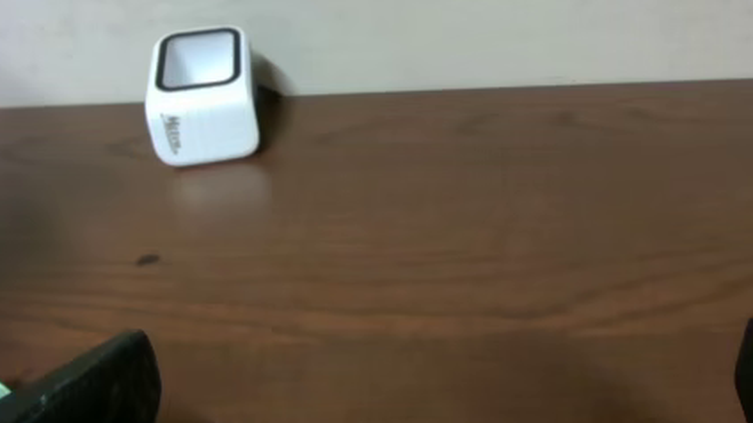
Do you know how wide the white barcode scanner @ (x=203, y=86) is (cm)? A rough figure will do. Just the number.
9
